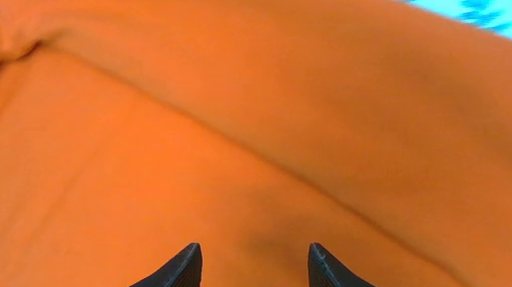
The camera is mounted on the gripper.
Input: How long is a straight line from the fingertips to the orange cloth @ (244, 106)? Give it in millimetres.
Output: 75 mm.
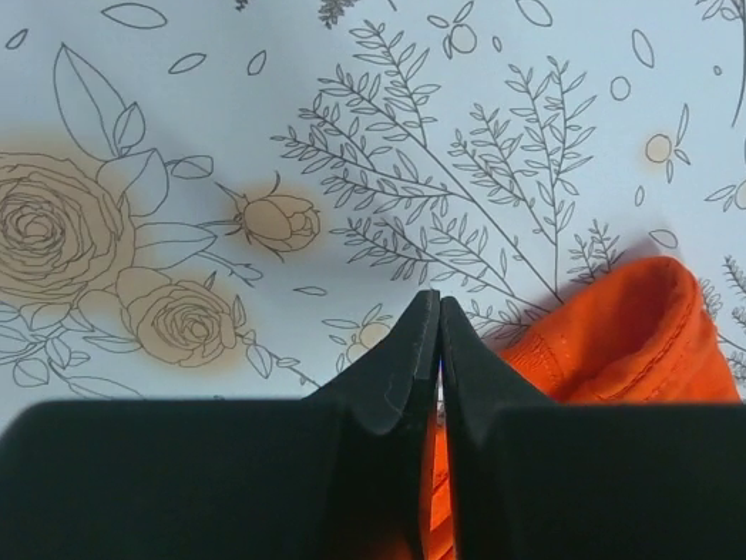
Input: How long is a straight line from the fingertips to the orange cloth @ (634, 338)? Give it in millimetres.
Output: 61 mm.
